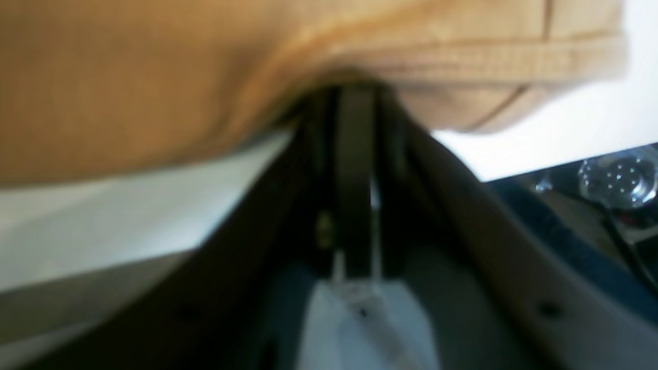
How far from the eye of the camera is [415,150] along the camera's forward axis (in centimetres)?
8.8

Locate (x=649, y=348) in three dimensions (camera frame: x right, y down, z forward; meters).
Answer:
(0.037, 0.019, 0.053)

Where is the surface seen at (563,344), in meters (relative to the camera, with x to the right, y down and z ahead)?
(0.027, 0.018, 0.053)

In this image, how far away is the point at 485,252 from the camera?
66 millimetres

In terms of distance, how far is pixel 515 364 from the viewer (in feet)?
0.188

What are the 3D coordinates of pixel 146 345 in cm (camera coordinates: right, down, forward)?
(-2.0, 1.7, 5.4)

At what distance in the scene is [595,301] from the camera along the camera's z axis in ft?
0.193

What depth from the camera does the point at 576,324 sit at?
2.19 inches

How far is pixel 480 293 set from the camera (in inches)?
2.50

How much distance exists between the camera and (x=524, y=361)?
5.5cm

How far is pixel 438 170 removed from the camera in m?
0.083

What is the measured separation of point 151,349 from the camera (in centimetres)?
5.4
